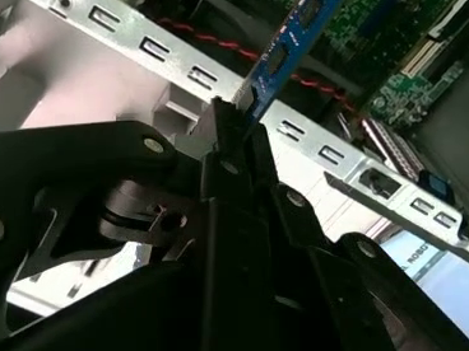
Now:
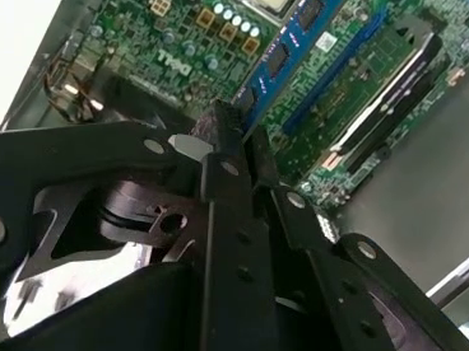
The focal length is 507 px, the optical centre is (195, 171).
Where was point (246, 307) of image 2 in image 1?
on the gripper
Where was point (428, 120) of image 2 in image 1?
out of view
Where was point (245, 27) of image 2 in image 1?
out of view
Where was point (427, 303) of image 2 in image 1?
on the gripper
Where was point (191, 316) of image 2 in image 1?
on the gripper
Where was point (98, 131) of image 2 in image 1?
on the gripper
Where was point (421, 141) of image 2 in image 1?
out of view
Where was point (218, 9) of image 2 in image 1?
out of view
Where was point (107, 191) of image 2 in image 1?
on the gripper
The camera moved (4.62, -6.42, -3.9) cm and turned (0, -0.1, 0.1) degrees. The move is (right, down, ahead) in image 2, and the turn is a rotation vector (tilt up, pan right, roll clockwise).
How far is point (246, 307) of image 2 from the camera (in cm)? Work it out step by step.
Match in image 1: it moves with the camera, so can't triangulate
Estimated depth ≈ 8.0 cm
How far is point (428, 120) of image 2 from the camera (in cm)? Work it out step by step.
Match in image 1: out of view, so can't triangulate
Estimated depth ≈ 37.3 cm
